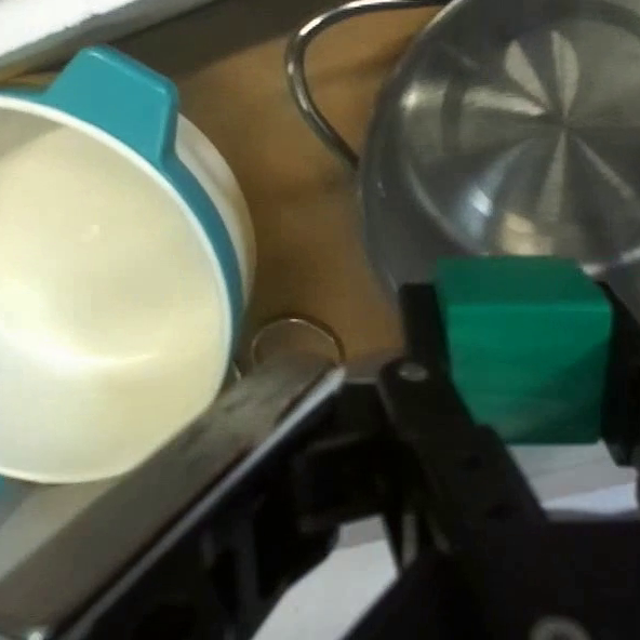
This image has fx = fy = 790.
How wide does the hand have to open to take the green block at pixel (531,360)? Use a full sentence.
In reality, the green block at pixel (531,360) is 0.029 metres wide.
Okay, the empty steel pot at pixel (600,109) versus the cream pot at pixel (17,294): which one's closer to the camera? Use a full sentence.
From the camera's viewpoint, the closer of the empty steel pot at pixel (600,109) and the cream pot at pixel (17,294) is the empty steel pot.
